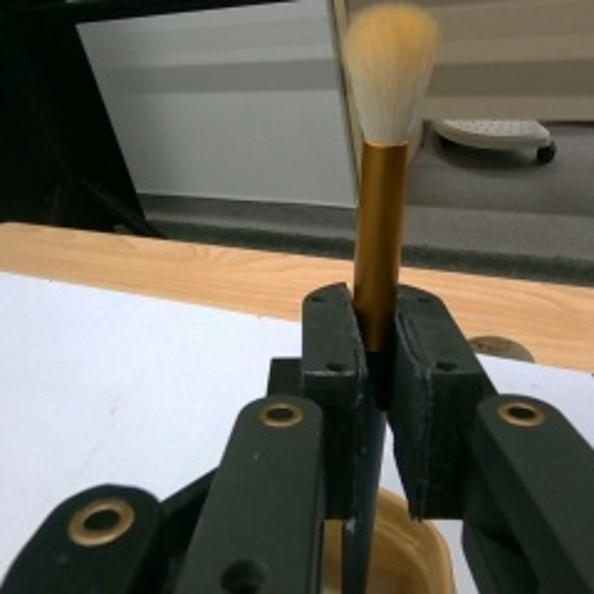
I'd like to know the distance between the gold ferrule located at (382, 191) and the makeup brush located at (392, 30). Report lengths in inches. 1.0 inches
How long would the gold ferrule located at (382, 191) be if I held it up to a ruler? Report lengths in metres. 0.036 metres
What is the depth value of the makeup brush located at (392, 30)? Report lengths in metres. 0.077 metres
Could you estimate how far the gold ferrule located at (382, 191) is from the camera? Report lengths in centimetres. 8.9 centimetres
